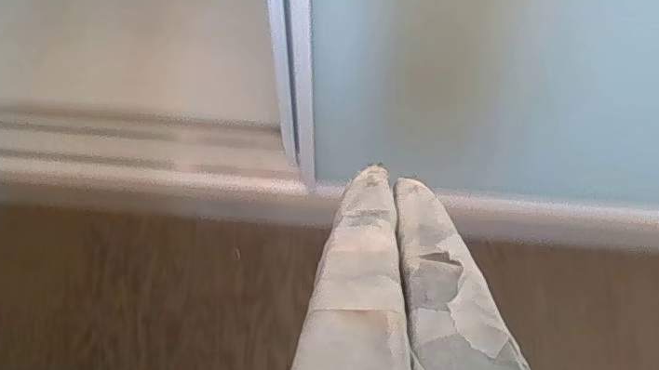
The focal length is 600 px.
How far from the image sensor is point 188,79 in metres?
0.807

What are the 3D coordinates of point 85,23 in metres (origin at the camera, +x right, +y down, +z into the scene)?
(-0.339, -0.223, 0.847)

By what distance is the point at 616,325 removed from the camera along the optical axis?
730mm

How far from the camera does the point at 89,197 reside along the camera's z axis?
0.774 m

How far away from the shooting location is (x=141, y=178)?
74.0 cm

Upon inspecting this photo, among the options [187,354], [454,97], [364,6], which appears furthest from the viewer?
[187,354]

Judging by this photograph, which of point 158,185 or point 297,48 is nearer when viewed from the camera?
point 297,48

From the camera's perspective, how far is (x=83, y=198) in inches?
30.49

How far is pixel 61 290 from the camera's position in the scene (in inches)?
29.11

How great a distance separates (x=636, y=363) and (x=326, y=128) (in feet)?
1.556

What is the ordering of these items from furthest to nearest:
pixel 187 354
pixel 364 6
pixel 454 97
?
pixel 187 354
pixel 454 97
pixel 364 6

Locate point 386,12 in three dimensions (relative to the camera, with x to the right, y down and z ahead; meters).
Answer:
(0.045, -0.134, 0.475)

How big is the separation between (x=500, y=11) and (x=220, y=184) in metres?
0.402

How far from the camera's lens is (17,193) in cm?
77.8

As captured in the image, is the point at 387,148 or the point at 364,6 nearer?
the point at 364,6

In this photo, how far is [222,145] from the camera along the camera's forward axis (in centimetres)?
76.4

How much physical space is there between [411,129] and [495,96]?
0.093 m

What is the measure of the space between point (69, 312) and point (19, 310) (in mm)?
63

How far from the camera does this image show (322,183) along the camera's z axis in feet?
2.359

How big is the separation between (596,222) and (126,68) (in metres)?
0.639

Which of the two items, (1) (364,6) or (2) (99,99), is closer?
(1) (364,6)

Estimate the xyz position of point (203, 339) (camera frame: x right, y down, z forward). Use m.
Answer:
(-0.152, 0.187, 0.713)

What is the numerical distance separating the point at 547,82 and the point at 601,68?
4.5cm
